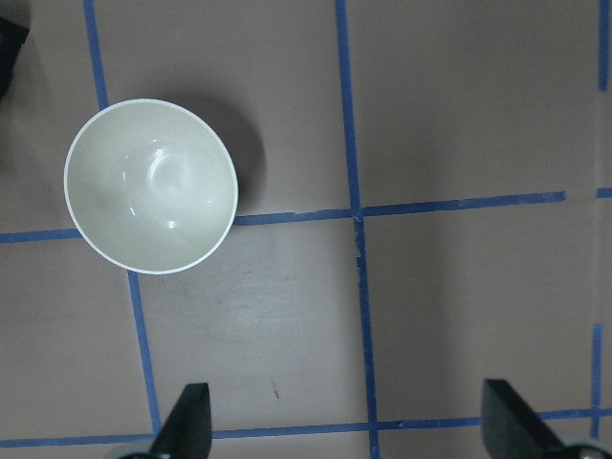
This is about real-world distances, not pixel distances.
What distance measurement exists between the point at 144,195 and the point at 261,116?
0.471ft

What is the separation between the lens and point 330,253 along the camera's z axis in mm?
458

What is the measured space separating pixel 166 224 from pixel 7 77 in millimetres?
208

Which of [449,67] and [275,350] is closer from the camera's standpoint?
[449,67]

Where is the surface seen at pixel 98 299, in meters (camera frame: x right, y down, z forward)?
(-0.226, 0.073, 0.476)

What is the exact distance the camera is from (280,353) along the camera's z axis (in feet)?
1.572

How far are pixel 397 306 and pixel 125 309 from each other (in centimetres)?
29.0

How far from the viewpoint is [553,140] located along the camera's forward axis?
1.413ft

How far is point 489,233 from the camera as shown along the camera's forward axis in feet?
1.473

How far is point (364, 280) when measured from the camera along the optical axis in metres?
0.462

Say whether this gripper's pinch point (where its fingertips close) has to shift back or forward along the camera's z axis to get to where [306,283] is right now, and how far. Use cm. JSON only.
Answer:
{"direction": "forward", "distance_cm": 30.4}

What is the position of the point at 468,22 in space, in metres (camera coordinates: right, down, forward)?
(0.149, -0.196, 0.414)

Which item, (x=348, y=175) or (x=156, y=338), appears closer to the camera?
(x=348, y=175)

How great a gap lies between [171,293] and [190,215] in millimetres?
88

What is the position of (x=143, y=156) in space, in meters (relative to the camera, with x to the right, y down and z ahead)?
(-0.163, -0.074, 0.440)

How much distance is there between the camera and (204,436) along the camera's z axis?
0.453 ft

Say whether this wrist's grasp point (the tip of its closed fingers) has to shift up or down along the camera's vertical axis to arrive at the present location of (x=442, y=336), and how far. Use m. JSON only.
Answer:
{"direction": "down", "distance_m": 0.054}

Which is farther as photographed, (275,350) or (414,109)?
(275,350)

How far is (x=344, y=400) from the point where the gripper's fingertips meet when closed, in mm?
351

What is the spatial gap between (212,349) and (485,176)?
1.102 ft

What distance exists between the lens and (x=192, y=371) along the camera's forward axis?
48.6cm

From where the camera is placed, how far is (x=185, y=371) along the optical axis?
486mm

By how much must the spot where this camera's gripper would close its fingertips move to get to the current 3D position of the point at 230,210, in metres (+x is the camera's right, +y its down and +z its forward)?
(-0.084, -0.076, 0.248)

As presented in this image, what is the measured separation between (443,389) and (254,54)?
398mm

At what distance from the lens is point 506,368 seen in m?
0.474
